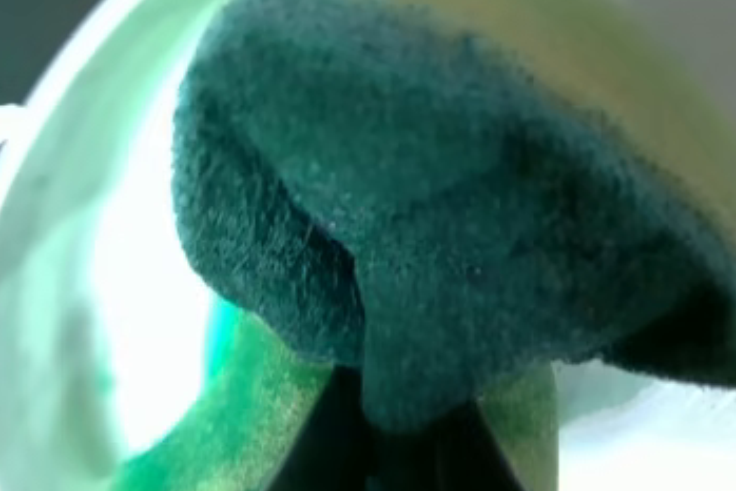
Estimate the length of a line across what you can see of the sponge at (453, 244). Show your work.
Physical span ~ 5.8 cm
Edges: (351, 366), (636, 30)
Apparent span = sqrt((636 - 351)**2 + (366 - 30)**2) = 441 px
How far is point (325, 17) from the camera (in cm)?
7.6
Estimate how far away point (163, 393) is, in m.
0.113
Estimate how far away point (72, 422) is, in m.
0.113
